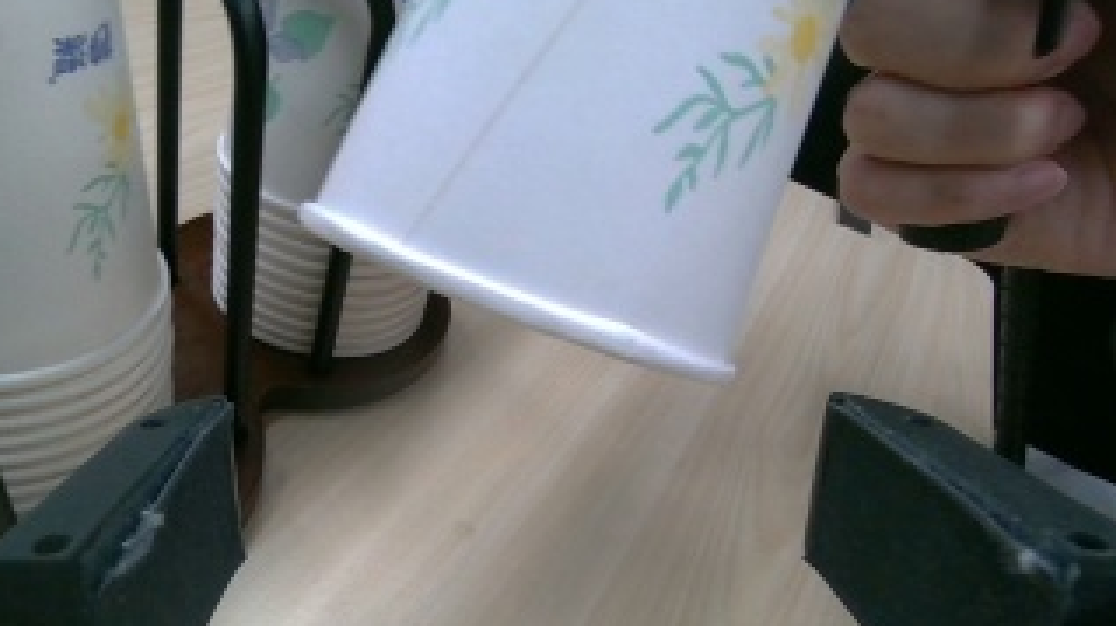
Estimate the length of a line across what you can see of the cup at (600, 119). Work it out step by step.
True size: about 5.4 cm
Opposite edges: (387, 53), (784, 177)
Size in pixels = sqrt((784 - 387)^2 + (177 - 53)^2) = 416 px
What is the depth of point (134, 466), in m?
0.076
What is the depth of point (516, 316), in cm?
9.0
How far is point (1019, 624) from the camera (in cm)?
6.4
